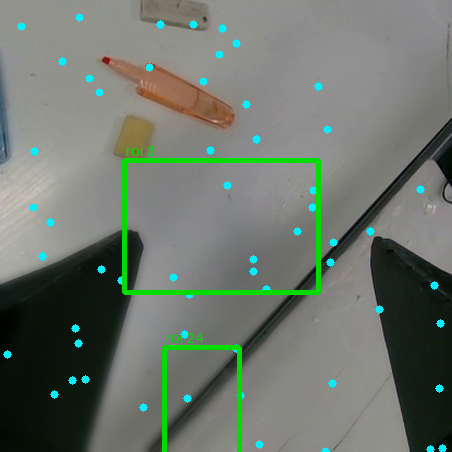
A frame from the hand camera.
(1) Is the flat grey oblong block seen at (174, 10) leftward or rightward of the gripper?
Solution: left
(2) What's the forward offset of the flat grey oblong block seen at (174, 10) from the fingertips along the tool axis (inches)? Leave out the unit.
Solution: 10.1
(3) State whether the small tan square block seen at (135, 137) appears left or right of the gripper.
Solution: left
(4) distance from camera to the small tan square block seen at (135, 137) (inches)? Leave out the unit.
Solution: 13.2
